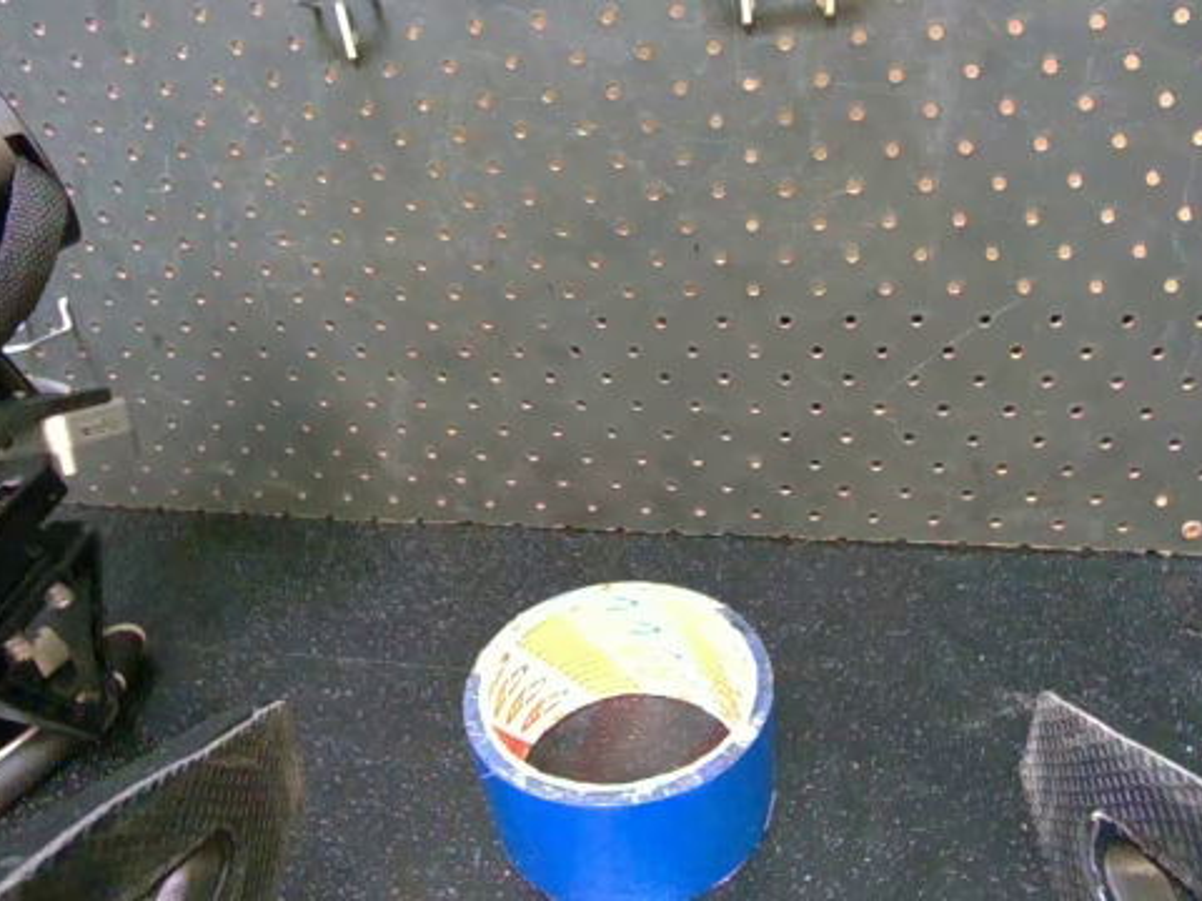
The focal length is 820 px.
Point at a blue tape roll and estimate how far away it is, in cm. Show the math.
Position in the image: (657, 837)
Endpoints: (472, 744), (773, 737)
Apparent span = sqrt((773 - 472)^2 + (744 - 737)^2) = 301 px
Physical span: about 8.4 cm
Distance from the camera = focal length * physical span / apparent span = 820 * 8.4 / 301 = 22.9 cm
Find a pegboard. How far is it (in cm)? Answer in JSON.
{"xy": [980, 274], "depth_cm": 30.9}
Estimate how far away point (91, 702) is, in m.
0.297
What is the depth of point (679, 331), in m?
0.343
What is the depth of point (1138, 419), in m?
0.321
